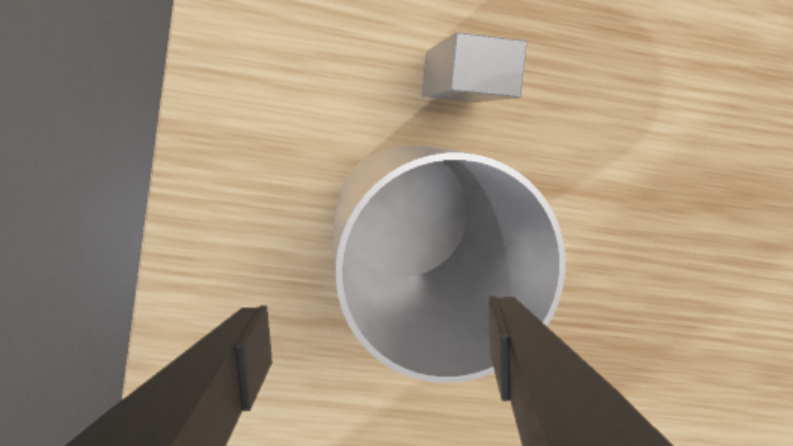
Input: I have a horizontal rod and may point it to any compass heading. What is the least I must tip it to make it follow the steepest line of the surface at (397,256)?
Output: roughly 0 degrees
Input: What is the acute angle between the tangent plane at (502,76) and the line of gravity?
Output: roughly 90 degrees
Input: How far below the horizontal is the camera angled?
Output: roughly 79 degrees
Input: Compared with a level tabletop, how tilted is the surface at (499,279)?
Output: roughly 89 degrees
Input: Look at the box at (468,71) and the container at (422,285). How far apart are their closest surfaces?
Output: roughly 3cm
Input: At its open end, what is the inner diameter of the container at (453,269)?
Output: roughly 10cm
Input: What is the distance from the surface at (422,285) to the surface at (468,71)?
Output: roughly 16cm
